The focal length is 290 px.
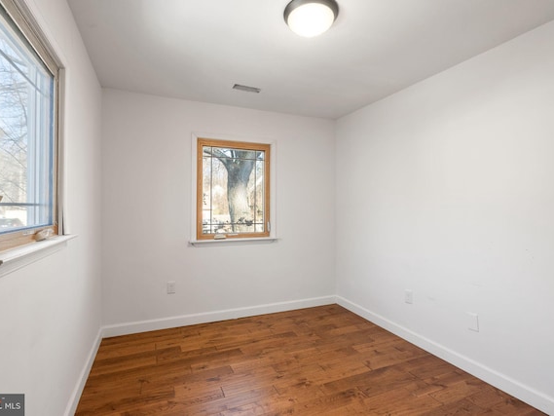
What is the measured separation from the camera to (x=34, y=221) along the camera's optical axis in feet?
4.22

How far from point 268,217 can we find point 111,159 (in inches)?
71.1

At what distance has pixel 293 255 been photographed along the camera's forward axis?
3.62 m

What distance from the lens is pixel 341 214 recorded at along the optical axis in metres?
3.75

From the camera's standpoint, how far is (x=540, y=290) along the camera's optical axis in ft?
6.25

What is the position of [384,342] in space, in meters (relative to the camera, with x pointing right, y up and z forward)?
(1.02, -1.29, 2.77)

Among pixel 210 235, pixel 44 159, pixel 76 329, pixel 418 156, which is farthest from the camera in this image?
pixel 210 235

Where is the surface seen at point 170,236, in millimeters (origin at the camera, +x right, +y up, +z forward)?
(-1136, -301, 3016)

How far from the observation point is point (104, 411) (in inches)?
69.1

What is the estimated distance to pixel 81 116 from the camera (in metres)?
1.95

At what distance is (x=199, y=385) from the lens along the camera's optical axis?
2.05 meters

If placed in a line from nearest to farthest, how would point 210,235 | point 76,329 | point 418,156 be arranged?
point 76,329
point 418,156
point 210,235

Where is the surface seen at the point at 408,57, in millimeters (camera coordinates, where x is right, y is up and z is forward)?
(1030, 1179, 2276)

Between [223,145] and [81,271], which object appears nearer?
[81,271]

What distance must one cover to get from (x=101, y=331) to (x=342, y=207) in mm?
2997

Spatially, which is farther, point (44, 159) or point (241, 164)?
point (241, 164)

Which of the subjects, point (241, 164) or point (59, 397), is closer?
point (59, 397)

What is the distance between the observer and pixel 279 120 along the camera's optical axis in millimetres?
3539

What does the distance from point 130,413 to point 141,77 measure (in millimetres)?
2601

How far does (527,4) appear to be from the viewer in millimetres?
1693

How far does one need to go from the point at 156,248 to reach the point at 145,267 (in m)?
0.21

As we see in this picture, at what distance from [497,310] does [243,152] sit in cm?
277

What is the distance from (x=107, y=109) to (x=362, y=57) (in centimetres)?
241
